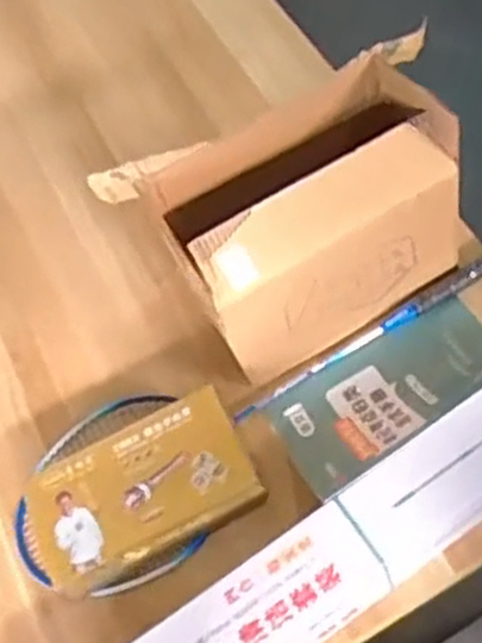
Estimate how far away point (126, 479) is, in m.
0.871
